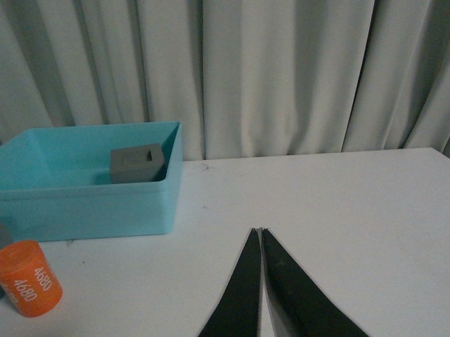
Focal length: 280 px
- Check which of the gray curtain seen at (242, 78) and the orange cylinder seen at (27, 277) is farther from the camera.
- The gray curtain.
